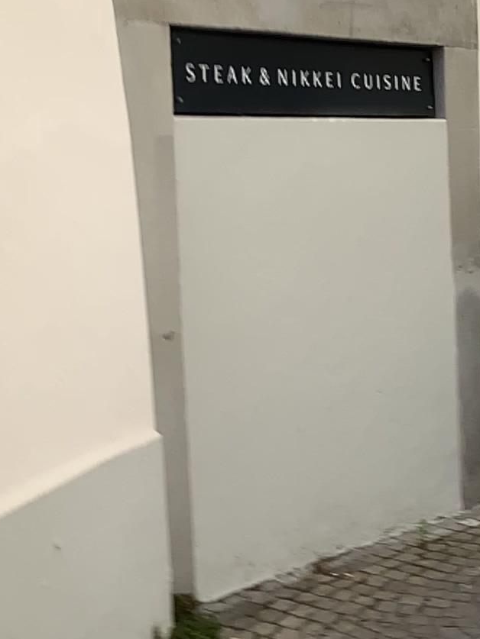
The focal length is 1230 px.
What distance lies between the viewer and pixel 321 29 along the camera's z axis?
4.32 meters

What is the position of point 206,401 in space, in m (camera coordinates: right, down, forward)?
(-0.11, 0.26, 4.02)

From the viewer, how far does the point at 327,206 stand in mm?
4426

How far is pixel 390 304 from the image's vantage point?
4680 mm

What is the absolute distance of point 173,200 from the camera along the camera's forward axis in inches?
153

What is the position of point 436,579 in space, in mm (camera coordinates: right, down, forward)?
(668, 878, 4219)

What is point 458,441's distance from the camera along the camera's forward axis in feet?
16.4

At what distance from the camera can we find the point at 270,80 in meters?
4.31

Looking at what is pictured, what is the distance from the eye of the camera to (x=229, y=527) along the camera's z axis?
4131 millimetres

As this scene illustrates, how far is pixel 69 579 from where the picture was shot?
10.6 feet

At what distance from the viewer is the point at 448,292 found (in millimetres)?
4894

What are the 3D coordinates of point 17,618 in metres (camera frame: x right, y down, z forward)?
(-0.53, 0.71, 3.00)
